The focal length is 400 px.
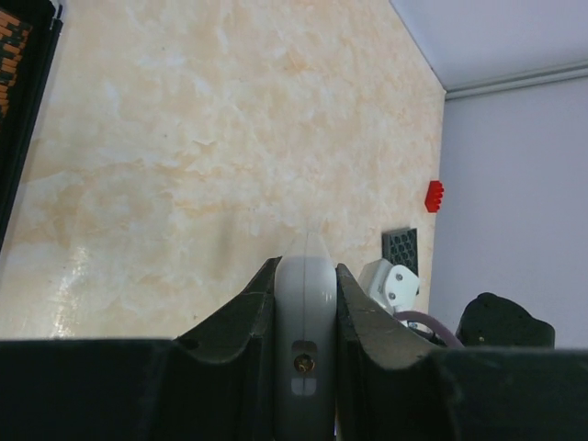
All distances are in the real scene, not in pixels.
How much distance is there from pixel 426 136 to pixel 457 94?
226mm

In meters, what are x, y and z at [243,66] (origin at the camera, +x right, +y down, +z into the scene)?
(-0.051, -0.158, 0.409)

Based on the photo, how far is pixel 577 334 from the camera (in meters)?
0.73

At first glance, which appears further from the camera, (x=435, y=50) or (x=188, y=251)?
(x=435, y=50)

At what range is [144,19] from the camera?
320 mm

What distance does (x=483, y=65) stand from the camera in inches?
34.33

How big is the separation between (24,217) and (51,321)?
0.234ft

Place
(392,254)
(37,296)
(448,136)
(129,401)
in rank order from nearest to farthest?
(129,401)
(37,296)
(392,254)
(448,136)

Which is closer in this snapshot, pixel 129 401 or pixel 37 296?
pixel 129 401

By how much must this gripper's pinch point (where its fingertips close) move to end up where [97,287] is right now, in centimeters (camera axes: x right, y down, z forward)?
(-14.8, 2.9, 14.4)

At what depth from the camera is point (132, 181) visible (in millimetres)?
313

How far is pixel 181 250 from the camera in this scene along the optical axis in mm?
350

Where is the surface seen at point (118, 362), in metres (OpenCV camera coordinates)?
(-0.015, 0.012, 0.034)

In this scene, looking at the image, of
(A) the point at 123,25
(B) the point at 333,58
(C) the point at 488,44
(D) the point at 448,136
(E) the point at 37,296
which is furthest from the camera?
(D) the point at 448,136

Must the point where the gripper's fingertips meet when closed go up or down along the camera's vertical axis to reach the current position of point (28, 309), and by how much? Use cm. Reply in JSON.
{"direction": "down", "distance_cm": 3.8}

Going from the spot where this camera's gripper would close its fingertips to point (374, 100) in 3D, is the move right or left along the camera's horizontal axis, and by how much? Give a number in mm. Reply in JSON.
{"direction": "right", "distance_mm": 126}

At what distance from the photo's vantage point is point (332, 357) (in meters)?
0.10

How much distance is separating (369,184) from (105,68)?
426mm

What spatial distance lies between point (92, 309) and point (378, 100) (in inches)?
20.87

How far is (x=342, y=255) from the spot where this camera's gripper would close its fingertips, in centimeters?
41.8

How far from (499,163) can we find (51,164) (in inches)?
34.76

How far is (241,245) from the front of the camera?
0.41m

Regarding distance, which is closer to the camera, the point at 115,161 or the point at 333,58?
the point at 115,161

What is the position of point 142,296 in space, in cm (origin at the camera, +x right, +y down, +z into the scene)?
(-12.1, 6.1, 32.1)

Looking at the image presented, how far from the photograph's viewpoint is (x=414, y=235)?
745 mm

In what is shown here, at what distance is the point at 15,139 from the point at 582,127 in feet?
3.15

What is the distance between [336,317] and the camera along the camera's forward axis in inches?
4.11
